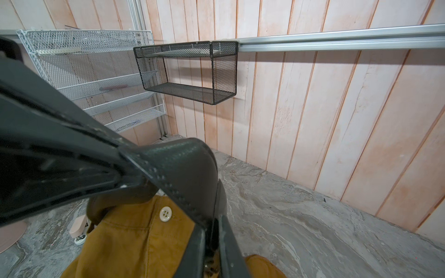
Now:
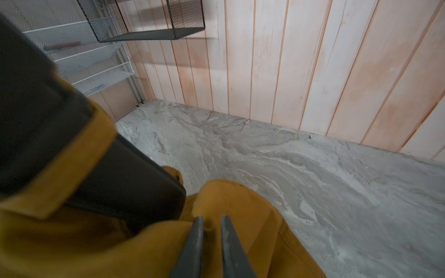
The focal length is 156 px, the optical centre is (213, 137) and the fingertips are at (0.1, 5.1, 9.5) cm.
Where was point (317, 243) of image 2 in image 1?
out of view
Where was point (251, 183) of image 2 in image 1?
[267, 241]
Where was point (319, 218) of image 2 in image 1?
out of view
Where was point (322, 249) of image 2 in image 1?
out of view
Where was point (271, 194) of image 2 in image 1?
[287, 257]
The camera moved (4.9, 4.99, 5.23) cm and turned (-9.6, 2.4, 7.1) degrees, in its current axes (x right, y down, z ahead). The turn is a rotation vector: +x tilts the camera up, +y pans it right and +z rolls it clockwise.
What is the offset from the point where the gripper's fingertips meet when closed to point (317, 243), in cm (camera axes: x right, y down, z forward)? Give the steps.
Same point in image 1: out of view, so can't triangulate
Depth ≈ 24.7 cm
Right of the camera ≈ 16.6 cm
Down from the camera ≈ 15.8 cm
Offset = (right, down, depth) − fingertips = (16.6, 15.8, 24.7) − (0.1, 5.1, 9.5) = (16.5, 10.7, 15.2) cm
Between the fingers? no
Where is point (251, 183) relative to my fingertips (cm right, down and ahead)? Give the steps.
Same point in image 1: (267, 241)
Lens distortion: small, but non-square pixels can throw off triangulation
Depth ≈ 34.0 cm
Right of the camera ≈ 8.3 cm
Down from the camera ≈ 9.6 cm
Offset = (right, down, depth) − fingertips = (8.3, 9.6, 34.0) − (0.1, 5.1, 9.5) = (8.2, 4.5, 24.5) cm
Between the fingers? no
